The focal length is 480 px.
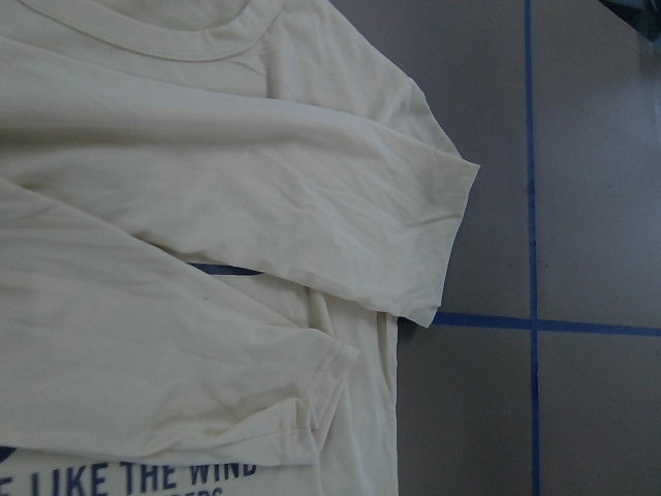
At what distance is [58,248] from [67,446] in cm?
10.5

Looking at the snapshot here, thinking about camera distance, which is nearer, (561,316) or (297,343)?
(297,343)

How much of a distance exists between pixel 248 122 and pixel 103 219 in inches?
4.46

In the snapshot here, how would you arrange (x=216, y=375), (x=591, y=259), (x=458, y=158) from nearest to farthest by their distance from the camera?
(x=216, y=375)
(x=458, y=158)
(x=591, y=259)

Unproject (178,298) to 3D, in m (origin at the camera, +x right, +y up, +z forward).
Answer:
(-0.092, -0.028, 0.289)

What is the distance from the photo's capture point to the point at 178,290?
0.949ft

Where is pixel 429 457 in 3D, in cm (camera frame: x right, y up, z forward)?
(7.7, -16.3, 38.0)

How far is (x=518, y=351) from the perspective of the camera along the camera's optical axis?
44.7cm

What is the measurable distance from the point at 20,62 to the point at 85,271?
4.64 inches

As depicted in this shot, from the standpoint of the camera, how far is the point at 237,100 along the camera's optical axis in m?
0.322

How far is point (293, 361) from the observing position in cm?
32.3

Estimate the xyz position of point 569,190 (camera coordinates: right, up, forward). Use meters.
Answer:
(0.255, 0.064, 0.514)

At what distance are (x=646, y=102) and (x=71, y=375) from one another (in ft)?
2.322

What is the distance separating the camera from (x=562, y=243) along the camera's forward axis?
498 millimetres

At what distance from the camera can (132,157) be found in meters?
0.282

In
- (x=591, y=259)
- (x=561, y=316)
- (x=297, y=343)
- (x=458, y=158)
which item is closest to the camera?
(x=297, y=343)

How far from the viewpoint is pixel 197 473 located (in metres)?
0.286

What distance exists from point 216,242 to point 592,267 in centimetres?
41.8

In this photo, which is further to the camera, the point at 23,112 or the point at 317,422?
the point at 317,422

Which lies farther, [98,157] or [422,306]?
[422,306]

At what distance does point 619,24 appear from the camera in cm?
60.5

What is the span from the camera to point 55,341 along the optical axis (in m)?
0.254

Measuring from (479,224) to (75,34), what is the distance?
0.340 metres
